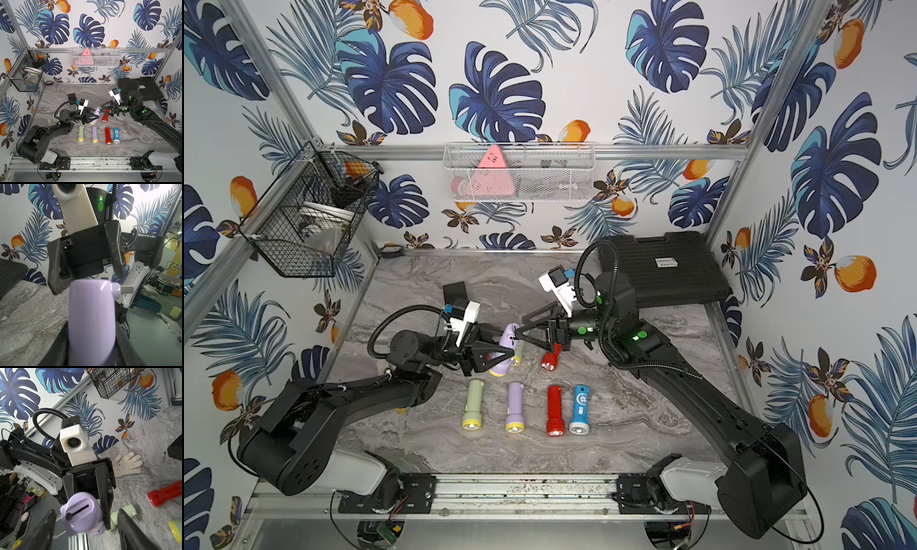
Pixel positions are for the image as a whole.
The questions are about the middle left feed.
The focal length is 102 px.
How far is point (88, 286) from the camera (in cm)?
7.0
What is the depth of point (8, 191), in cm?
56.0
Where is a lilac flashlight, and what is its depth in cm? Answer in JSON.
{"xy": [91, 317], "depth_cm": 6.6}
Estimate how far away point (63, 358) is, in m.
0.07
